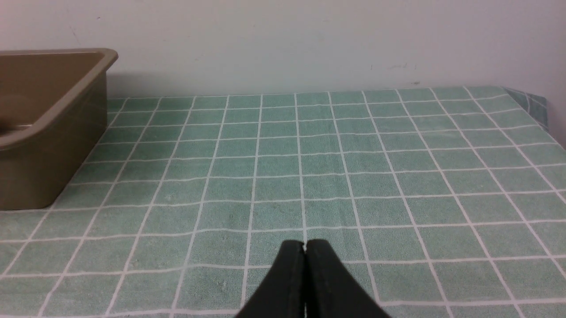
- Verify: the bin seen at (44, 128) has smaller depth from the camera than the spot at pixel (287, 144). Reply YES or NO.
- YES
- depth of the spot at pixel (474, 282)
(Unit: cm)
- approx. 9.6cm
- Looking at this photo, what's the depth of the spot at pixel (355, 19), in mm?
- approx. 489mm
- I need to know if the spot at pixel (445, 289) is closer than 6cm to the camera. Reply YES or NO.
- NO
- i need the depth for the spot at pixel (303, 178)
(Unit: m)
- approx. 0.393m
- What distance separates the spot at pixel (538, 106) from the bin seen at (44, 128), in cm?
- approx. 58.6cm
